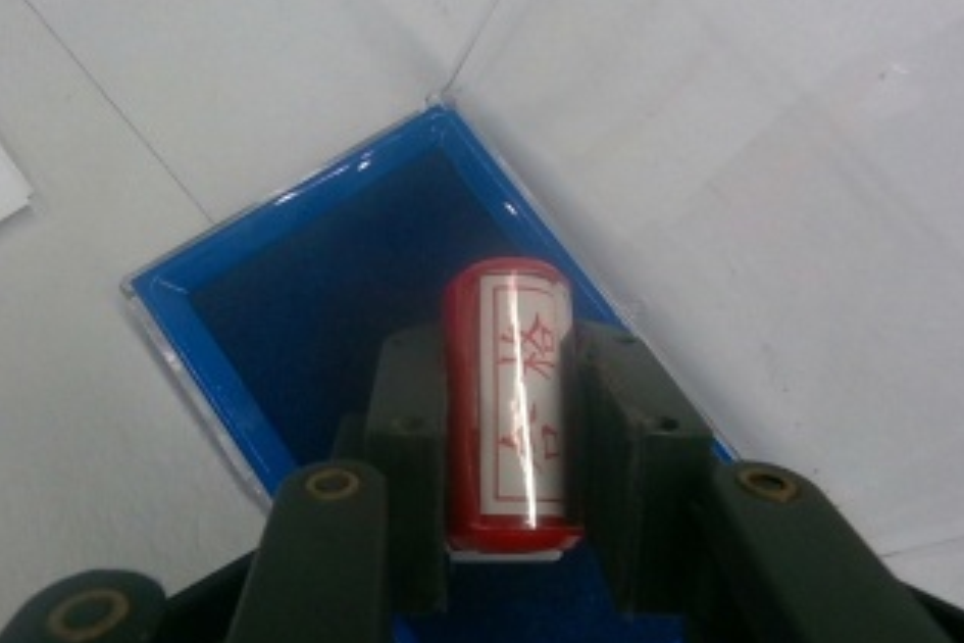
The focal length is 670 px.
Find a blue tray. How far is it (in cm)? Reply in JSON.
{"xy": [270, 304], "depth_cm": 14.0}
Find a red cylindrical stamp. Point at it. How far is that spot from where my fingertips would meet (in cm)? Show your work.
Where the fingertips would meet: pixel (501, 381), depth ≈ 11.2 cm
Red cylindrical stamp: pixel (509, 292), depth ≈ 9.6 cm
Ahead = object depth - fingertip depth = 9.6 - 11.2 = -1.6 cm
Right of the fingertips ≈ 0.0 cm
Down from the fingertips ≈ -1.4 cm
Distance = √(ahead² + right² + down²) = √((-1.6)² + 0.0² + (-1.4)²) = 2.1 cm
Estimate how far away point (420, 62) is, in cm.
18.0
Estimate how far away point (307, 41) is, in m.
0.178
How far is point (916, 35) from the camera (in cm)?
20.2
